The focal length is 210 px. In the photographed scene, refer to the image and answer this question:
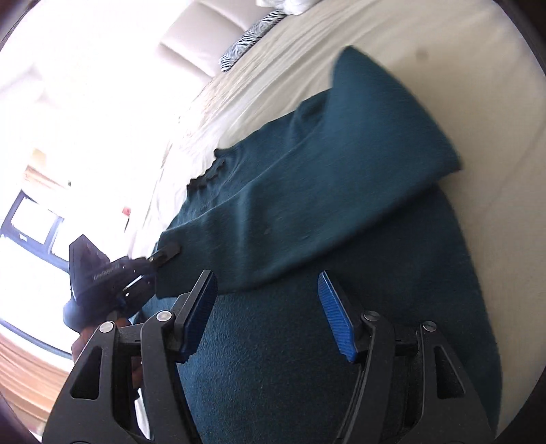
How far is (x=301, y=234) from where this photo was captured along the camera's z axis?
15.7 centimetres

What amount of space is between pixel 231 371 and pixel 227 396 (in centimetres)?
2.6

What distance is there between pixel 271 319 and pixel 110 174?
231.8 centimetres

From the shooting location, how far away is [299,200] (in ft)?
0.550

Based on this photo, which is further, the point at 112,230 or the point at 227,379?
the point at 112,230

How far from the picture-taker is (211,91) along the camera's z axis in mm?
1088

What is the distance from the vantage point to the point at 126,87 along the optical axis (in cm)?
132.3

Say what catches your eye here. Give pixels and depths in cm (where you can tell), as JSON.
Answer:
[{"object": "bright window", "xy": [30, 219]}, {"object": "sweater", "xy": [307, 341], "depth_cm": 12.3}, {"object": "sleeve", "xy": [324, 205], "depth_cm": 15.0}]

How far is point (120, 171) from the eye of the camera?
1.739 metres

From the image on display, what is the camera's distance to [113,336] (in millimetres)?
55

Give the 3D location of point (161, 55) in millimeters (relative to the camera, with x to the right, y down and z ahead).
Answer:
(-813, -1284, 1114)

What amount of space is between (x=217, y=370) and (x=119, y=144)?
249.2 centimetres

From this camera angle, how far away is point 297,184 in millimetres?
175

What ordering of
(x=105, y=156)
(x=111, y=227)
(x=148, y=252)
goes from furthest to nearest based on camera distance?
(x=111, y=227) > (x=105, y=156) > (x=148, y=252)

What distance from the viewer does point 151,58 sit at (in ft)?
3.686

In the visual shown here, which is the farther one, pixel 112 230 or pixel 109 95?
pixel 112 230

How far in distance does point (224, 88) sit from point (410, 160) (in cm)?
89.3

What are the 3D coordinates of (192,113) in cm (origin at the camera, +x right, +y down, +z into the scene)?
(-46.3, -68.0, 115.8)
